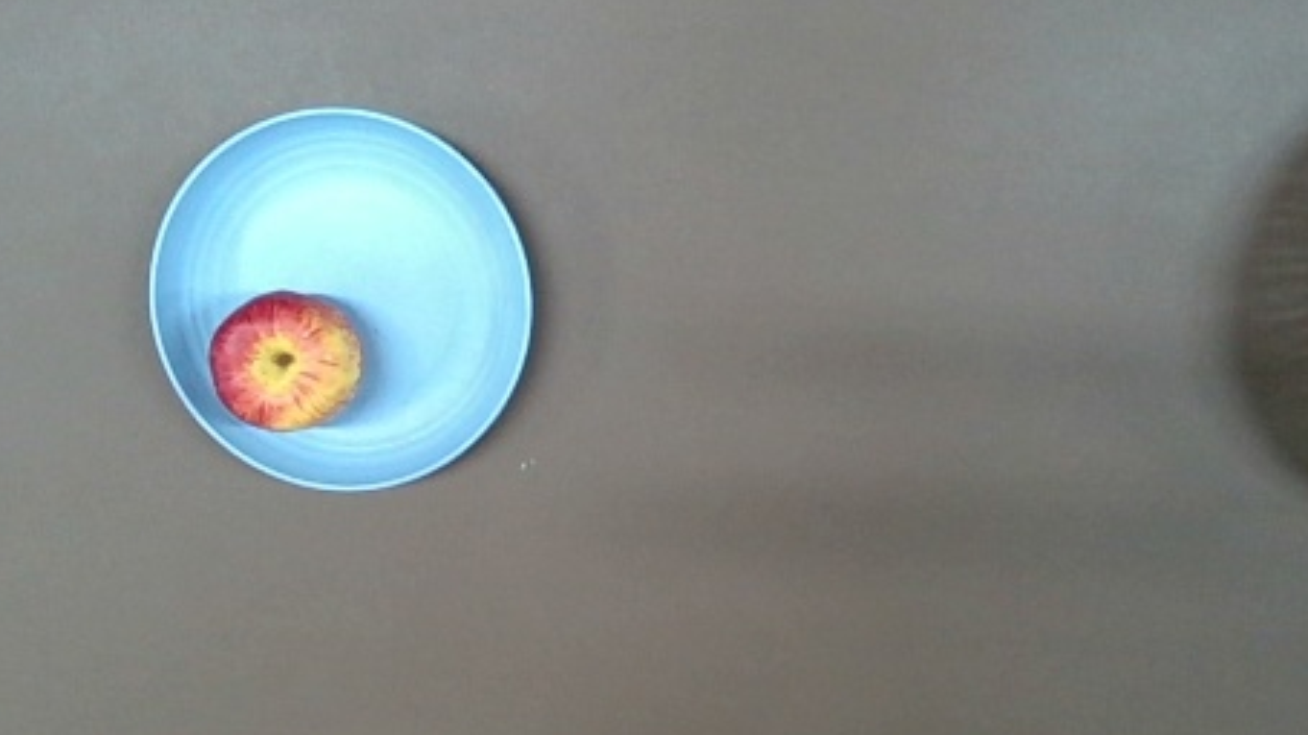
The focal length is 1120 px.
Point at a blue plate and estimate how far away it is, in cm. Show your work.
Location: (347, 208)
Endpoints: (151, 299), (531, 299)
Apparent span = 531 - 151 = 380 px
True span: about 19.8 cm
Distance from the camera = focal length * true span / apparent span = 1120 * 19.8 / 380 = 58.4 cm
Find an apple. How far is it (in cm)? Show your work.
Location: (289, 353)
Endpoints: (211, 361), (361, 361)
Apparent span = 361 - 211 = 150 px
True span: about 7.2 cm
Distance from the camera = focal length * true span / apparent span = 1120 * 7.2 / 150 = 53.8 cm
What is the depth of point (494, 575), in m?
0.633
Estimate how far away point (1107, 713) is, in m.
0.649
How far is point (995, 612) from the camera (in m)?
0.637
